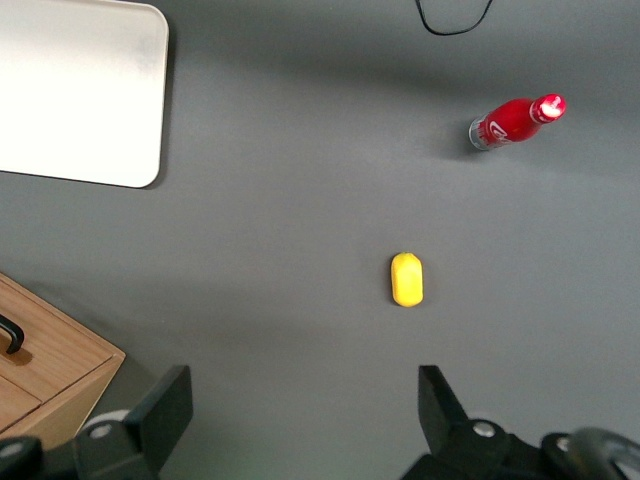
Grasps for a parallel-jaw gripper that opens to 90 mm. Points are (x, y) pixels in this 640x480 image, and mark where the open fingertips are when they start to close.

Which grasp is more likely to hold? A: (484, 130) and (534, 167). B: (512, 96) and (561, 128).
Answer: B

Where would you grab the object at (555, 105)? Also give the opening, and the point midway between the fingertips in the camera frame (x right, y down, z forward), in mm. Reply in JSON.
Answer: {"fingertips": [[524, 93], [538, 136]], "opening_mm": 50, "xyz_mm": [228, -138, 422]}

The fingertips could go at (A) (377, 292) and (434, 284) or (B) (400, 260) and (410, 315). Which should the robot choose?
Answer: A

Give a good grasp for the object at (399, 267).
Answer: [[384, 279], [425, 275]]

